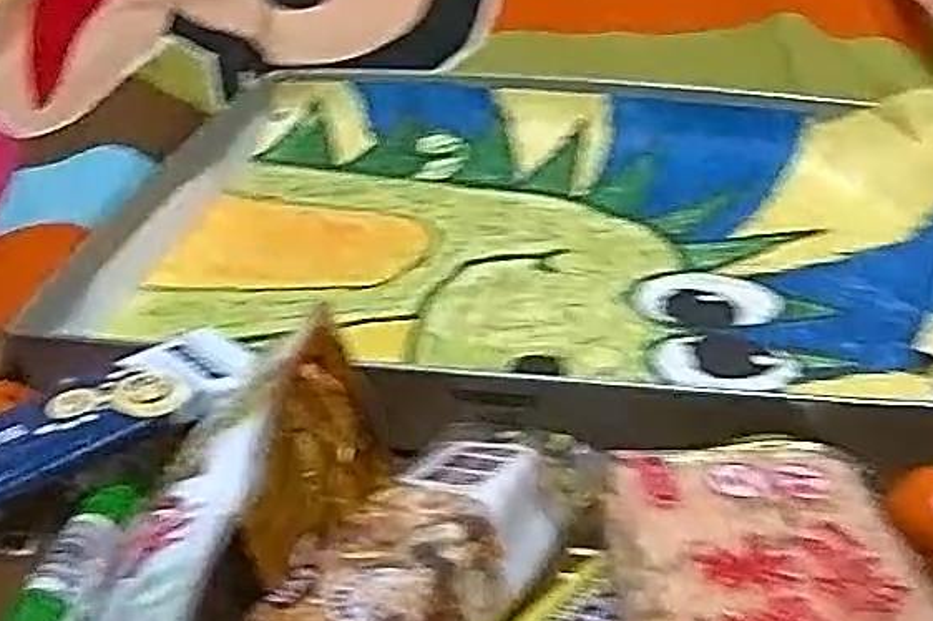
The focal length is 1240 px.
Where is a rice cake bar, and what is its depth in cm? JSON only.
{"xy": [771, 585], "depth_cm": 29.0}
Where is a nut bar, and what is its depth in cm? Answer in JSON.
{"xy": [410, 570], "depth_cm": 29.0}
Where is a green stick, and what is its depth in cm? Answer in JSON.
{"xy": [30, 611], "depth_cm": 30.9}
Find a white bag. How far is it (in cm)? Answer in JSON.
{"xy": [171, 585], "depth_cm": 23.2}
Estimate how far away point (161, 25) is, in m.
0.632
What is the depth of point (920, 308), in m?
0.464
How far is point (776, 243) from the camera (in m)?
0.519
